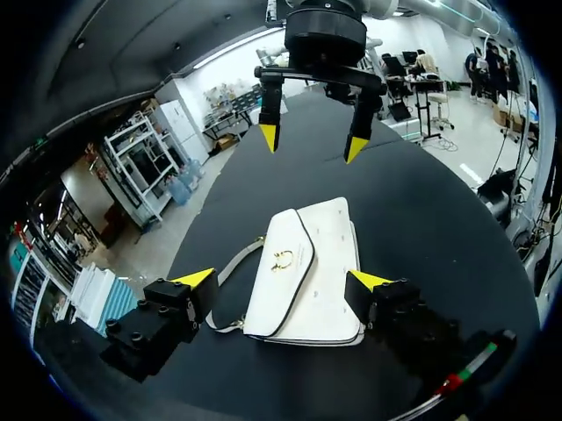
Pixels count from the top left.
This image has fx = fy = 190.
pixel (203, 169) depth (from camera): 422 cm.
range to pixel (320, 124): 80 cm.
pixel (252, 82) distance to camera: 455 cm.
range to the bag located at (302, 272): 21 cm.
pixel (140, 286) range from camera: 170 cm.
